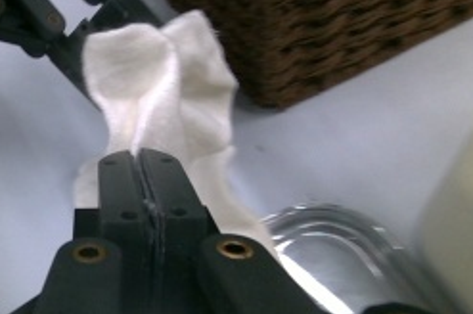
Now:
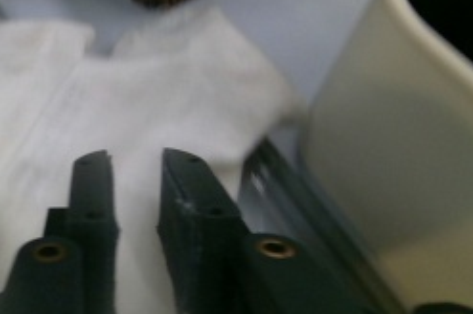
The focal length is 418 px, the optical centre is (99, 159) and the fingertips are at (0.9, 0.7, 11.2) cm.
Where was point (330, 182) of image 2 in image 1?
[451, 275]
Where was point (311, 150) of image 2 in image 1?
[428, 242]
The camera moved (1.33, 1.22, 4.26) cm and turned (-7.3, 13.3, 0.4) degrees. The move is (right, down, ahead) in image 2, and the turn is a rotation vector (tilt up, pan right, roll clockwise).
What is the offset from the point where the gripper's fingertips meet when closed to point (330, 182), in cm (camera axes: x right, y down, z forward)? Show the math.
In image 1: (451, 275)
Lens distortion: small
Corrected for the turn = (451, 275) rotated by (7.3, -13.3, -0.4) degrees = (305, 205)
Disparity in x = 305 - 330 = -25 px
Pixels from centre = 305 - 99 = 206 px
Depth = (focal length * move right - pixels from centre * move ahead) / disparity = (418 * 1.33 - 206 * 4.26) / (-25) = (555.94 - 877.56) / (-25) = -321.62 / (-25) = 12.9 cm
Right of the camera = (x - centre x) * depth / focal length = (330 - 99) * 12.9 / 418 = 7.1 cm
Down from the camera = (y - centre y) * depth / focal length = (182 - 159) * 12.9 / 418 = 0.7 cm
Offset = (right, down, depth) - fingertips = (7.1, 0.7, 12.9) - (0.9, 0.7, 11.2) = (6.2, 0.0, 1.7) cm
Between the fingers? no
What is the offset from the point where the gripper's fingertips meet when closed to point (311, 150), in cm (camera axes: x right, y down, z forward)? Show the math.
In image 1: (428, 242)
Lens distortion: small
Corrected for the turn = (428, 242) rotated by (7.3, -13.3, -0.4) degrees = (290, 179)
Disparity in y = 179 - 150 = 29 px
Pixels from centre = 179 - 159 = 20 px
Depth = (focal length * move down - pixels from centre * move ahead) / disparity = (418 * 1.22 - 20 * 4.26) / 29 = (509.96 - 85.2) / 29 = 424.76 / 29 = 14.6 cm
Right of the camera = (x - centre x) * depth / focal length = (311 - 99) * 14.6 / 418 = 7.4 cm
Down from the camera = (y - centre y) * depth / focal length = (150 - 159) * 14.6 / 418 = -0.3 cm
Offset = (right, down, depth) - fingertips = (7.4, -0.3, 14.6) - (0.9, 0.7, 11.2) = (6.5, -1.0, 3.4) cm
Between the fingers? no
